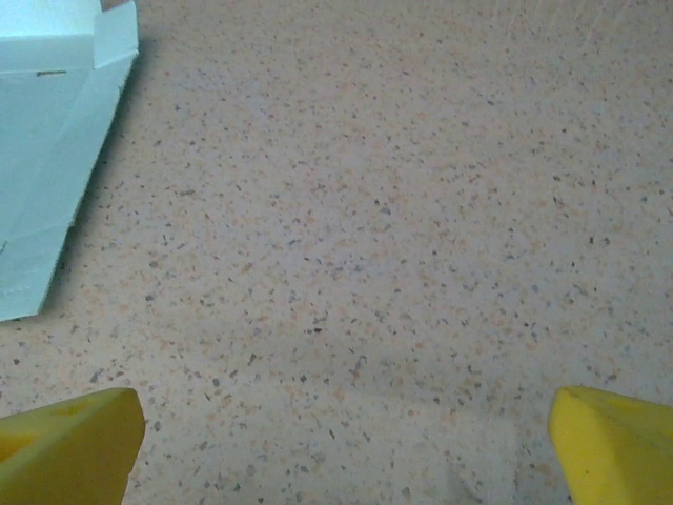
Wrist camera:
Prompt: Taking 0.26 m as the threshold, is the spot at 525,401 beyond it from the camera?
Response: No

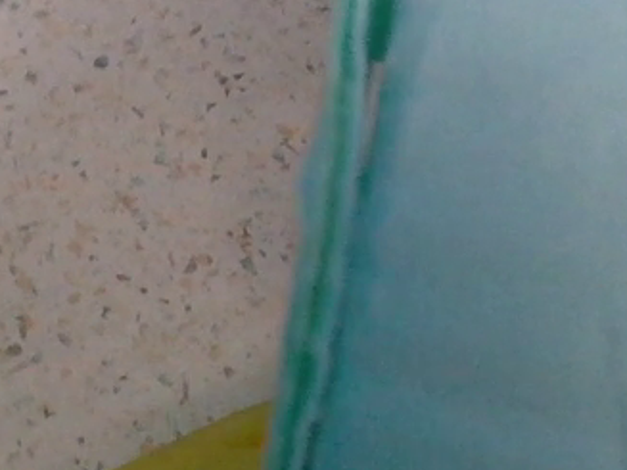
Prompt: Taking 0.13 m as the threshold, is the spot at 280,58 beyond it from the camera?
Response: Yes

